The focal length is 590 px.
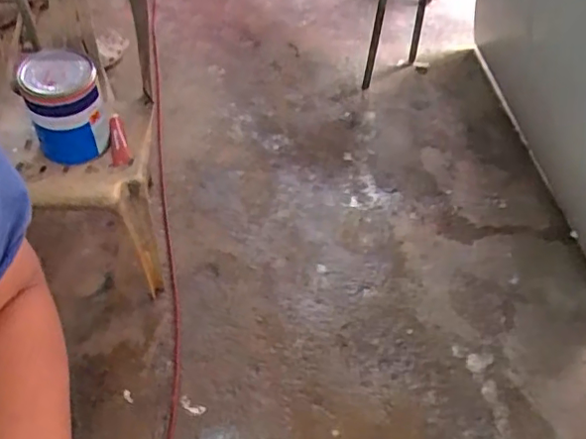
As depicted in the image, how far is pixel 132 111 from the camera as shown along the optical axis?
1.466 m

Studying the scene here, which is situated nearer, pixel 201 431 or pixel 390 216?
pixel 201 431

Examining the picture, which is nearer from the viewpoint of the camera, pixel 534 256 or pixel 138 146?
pixel 138 146

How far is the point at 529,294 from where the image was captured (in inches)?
63.62

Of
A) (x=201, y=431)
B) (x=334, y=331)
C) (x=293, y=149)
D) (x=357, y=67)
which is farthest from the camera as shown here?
(x=357, y=67)

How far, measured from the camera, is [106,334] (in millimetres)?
1497

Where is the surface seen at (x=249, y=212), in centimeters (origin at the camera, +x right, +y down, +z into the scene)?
(-12.7, -2.0, 171.6)

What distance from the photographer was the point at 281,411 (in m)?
1.398

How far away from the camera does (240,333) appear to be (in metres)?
1.512

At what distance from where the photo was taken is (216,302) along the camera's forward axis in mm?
1553

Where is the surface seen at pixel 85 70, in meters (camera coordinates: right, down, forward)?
(-0.435, -0.312, 1.221)

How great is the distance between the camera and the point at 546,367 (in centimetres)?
149.4

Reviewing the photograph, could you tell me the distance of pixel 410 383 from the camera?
1461mm

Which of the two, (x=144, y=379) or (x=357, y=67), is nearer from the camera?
(x=144, y=379)

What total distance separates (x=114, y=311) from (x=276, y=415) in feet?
1.707

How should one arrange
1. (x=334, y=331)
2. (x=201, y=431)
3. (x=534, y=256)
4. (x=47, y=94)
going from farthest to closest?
(x=534, y=256) → (x=334, y=331) → (x=201, y=431) → (x=47, y=94)

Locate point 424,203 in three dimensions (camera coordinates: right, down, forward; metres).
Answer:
(0.397, -0.048, 1.812)

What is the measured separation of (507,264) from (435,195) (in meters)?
0.297

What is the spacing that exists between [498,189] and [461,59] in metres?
0.838

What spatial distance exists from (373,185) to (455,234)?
0.276 meters

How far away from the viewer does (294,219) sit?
1654 millimetres

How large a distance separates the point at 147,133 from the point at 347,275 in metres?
0.643

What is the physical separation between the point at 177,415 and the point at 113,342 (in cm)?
25.5
